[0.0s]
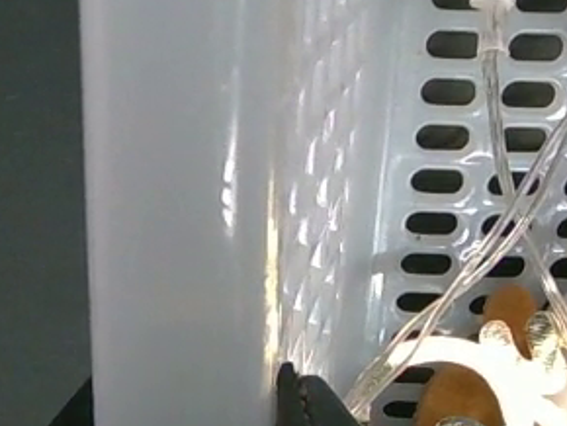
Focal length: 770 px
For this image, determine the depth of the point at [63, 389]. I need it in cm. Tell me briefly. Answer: The depth at the point at [63, 389] is 19.9 centimeters.
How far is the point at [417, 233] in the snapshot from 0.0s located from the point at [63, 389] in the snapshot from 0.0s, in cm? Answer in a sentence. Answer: The distance of the point at [417, 233] in the snapshot from 0.0s from the point at [63, 389] in the snapshot from 0.0s is about 10.1 centimeters.
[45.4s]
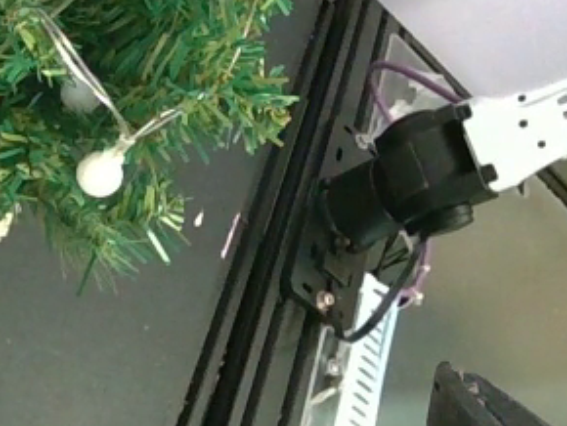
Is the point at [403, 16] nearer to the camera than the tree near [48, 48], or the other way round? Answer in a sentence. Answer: Between the tree near [48, 48] and the point at [403, 16], the one closer to the camera is the tree near [48, 48].
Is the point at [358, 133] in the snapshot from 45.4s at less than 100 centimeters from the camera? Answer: yep
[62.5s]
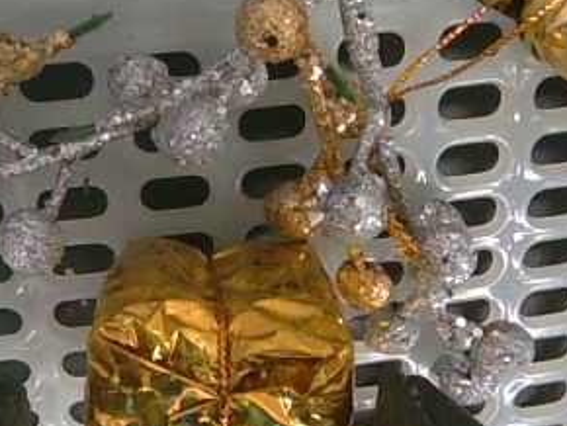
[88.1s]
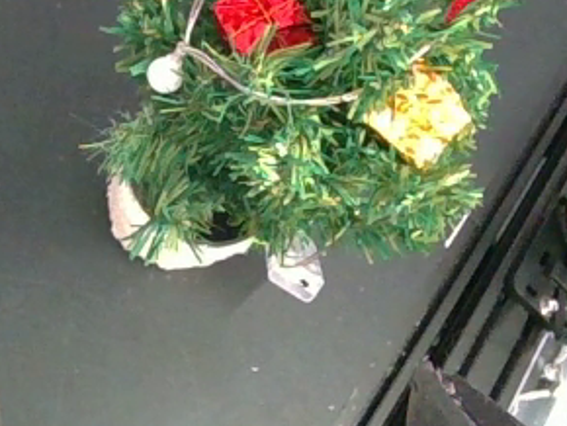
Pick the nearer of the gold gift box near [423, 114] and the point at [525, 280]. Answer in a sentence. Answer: Weighing the gold gift box near [423, 114] against the point at [525, 280] for camera distance, the nearer is the gold gift box near [423, 114].
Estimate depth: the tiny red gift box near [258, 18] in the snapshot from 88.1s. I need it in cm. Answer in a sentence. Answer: Measured from the camera, the tiny red gift box near [258, 18] in the snapshot from 88.1s is 31.2 centimeters away.
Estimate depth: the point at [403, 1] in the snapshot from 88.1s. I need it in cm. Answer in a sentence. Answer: The photo places the point at [403, 1] in the snapshot from 88.1s at a depth of 27.7 centimeters.
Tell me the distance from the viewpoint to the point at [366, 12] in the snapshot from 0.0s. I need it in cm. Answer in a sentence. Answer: The point at [366, 12] in the snapshot from 0.0s appears at a camera distance of 13.5 centimeters.
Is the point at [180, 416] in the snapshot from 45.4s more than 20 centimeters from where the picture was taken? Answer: yep
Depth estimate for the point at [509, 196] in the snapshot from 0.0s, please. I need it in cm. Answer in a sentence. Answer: Measured from the camera, the point at [509, 196] in the snapshot from 0.0s is 15.6 centimeters away.
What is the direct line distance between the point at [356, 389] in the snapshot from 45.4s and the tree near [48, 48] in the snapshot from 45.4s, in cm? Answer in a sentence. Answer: distance from the point at [356, 389] in the snapshot from 45.4s to the tree near [48, 48] in the snapshot from 45.4s is roughly 44.9 centimeters
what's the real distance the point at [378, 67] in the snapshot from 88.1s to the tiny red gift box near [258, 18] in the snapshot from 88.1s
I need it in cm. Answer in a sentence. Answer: Between the point at [378, 67] in the snapshot from 88.1s and the tiny red gift box near [258, 18] in the snapshot from 88.1s, the distance is 5.9 centimeters.
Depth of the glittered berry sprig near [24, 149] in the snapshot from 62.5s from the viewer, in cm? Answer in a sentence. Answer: From where the picture was taken, the glittered berry sprig near [24, 149] in the snapshot from 62.5s is about 10.2 centimeters away.
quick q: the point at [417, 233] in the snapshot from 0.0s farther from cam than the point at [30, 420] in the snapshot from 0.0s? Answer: nope
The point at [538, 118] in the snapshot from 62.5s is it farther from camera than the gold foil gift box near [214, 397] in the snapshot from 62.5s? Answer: yep
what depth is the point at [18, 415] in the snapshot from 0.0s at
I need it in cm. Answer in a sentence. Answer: Looking through the camera, the point at [18, 415] in the snapshot from 0.0s is about 20.2 centimeters away.
